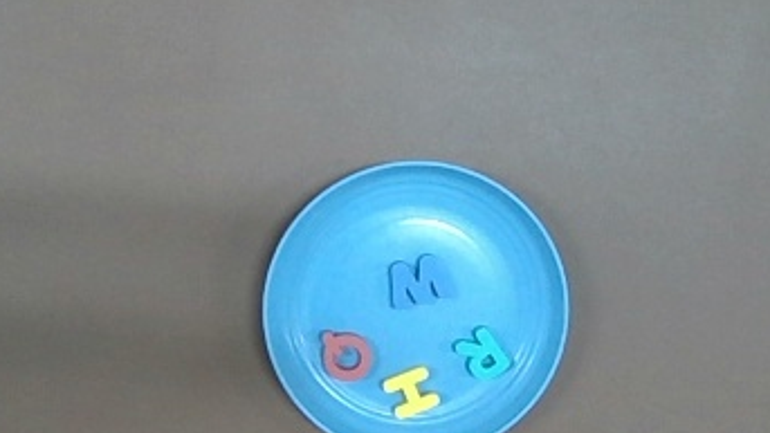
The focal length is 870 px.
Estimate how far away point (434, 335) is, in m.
0.580
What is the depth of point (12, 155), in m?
0.564
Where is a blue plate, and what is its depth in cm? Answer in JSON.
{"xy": [418, 297], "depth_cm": 57.5}
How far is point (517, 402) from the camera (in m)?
0.574
